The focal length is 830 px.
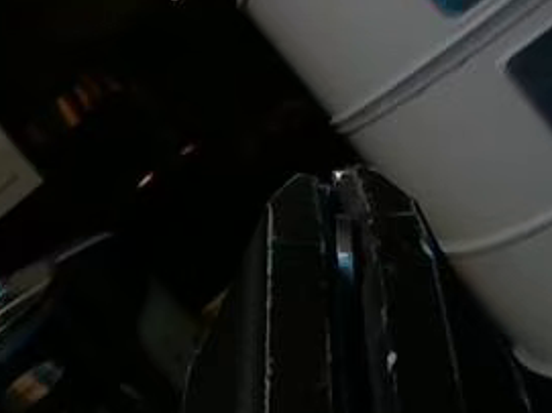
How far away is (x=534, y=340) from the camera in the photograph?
534 mm

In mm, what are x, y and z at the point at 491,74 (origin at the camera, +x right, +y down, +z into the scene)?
(117, -72, 441)

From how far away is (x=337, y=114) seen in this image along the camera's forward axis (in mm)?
514

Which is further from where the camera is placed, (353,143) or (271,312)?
(353,143)

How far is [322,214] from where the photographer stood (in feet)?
0.294

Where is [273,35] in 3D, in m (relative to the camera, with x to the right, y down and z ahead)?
(-0.001, -0.108, 0.511)

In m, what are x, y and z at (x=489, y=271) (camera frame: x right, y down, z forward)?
(0.131, 0.039, 0.514)

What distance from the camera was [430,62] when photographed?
1.461ft

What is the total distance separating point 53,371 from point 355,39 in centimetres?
24.4

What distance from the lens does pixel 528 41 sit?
0.432 m

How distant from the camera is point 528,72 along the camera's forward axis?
1.496 ft

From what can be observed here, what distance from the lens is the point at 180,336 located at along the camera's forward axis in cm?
54.1

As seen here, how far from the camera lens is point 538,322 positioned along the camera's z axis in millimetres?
518

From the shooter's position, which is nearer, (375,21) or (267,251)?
(267,251)

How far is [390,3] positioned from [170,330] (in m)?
0.249

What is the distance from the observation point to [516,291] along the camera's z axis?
0.513 m

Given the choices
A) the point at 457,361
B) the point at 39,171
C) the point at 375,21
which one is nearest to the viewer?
the point at 457,361

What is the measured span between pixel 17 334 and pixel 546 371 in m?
0.326

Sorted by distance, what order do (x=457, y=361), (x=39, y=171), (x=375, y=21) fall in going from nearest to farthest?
(x=457, y=361) < (x=375, y=21) < (x=39, y=171)

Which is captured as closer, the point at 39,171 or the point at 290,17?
the point at 290,17

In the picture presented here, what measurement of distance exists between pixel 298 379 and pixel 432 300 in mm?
15

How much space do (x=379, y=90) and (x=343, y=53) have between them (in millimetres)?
31
